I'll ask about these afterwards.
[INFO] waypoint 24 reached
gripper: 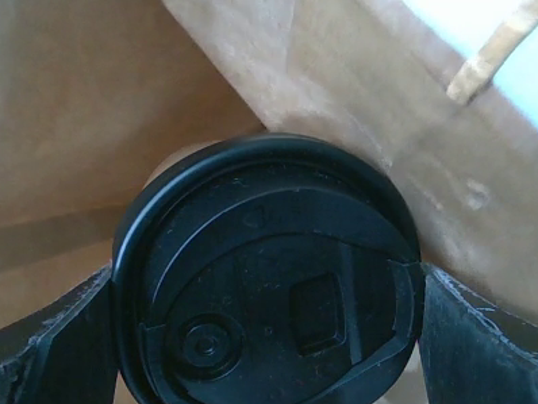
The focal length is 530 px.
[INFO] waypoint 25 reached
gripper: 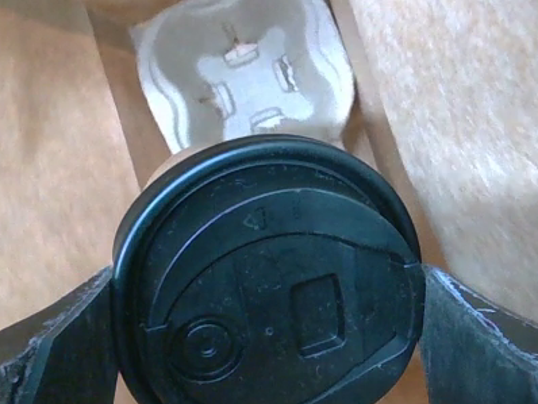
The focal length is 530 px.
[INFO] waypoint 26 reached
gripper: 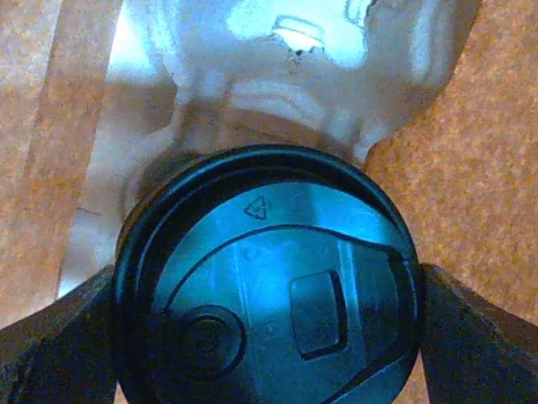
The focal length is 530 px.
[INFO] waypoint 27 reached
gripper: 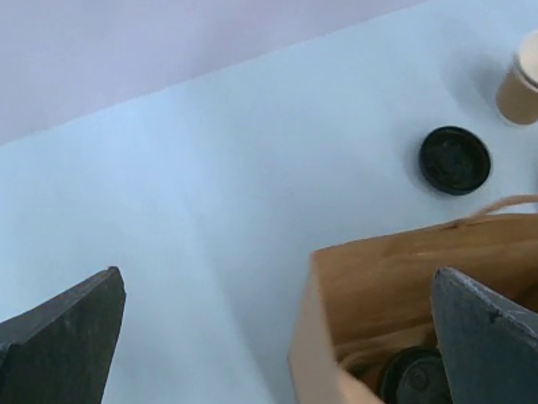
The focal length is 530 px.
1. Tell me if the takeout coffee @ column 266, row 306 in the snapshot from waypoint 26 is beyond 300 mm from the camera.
No.
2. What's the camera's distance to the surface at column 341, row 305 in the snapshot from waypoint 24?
Around 125 mm.
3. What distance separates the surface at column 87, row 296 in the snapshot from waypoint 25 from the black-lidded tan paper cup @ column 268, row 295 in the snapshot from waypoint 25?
About 40 mm.
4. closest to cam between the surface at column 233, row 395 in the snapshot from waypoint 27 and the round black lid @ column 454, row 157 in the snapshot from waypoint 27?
The surface at column 233, row 395 in the snapshot from waypoint 27 is closest.
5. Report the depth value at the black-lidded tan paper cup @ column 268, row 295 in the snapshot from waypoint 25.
Maybe 120 mm.
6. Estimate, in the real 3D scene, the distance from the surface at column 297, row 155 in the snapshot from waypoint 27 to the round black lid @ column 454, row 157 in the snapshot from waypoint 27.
Roughly 199 mm in a straight line.
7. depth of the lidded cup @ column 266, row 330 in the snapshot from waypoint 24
It's roughly 122 mm from the lens.
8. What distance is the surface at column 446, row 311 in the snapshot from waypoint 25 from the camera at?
It's roughly 119 mm from the lens.
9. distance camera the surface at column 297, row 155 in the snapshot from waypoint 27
666 mm.
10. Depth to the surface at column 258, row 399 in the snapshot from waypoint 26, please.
That's 126 mm.
